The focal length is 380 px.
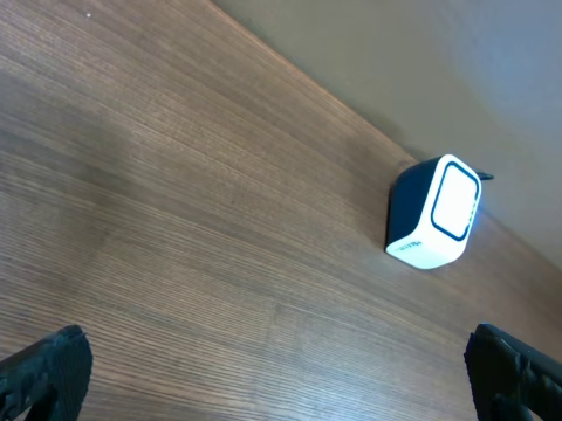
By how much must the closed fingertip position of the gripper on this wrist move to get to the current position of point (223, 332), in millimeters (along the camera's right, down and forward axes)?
(-48, 70, 226)

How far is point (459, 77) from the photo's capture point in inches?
17.44

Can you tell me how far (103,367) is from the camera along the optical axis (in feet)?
0.866

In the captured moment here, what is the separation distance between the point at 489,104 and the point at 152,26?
39.7 cm

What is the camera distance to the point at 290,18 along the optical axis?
1.389ft

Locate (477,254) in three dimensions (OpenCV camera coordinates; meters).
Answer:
(0.310, 0.069, 0.598)

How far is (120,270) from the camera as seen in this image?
288 millimetres

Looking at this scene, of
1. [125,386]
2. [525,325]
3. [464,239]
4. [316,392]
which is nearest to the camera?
[125,386]

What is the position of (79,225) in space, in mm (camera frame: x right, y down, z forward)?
(-150, 11, 280)

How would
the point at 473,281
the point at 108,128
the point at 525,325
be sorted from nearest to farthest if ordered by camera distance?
the point at 108,128 < the point at 473,281 < the point at 525,325

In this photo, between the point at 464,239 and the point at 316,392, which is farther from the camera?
the point at 464,239

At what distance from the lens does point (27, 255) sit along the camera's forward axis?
0.256m

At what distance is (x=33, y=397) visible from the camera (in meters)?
0.074

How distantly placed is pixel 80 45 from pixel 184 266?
0.206 m

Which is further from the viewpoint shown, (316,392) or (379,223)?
(379,223)

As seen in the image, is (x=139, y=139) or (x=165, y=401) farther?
(x=139, y=139)

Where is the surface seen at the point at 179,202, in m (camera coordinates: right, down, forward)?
(-0.088, -0.007, 0.331)

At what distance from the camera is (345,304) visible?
0.411 metres

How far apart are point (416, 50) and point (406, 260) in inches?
9.76

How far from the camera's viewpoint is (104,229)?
28.9cm

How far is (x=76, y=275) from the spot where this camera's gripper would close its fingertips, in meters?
0.227

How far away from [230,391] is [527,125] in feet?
1.542

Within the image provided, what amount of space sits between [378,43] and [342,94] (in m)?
0.085

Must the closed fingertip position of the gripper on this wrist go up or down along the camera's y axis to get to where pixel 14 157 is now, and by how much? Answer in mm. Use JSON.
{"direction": "up", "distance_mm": 72}

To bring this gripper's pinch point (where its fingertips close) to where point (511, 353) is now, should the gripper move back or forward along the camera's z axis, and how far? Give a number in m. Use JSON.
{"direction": "back", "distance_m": 0.017}

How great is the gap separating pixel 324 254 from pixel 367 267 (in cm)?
6.5

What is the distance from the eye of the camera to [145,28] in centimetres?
35.9
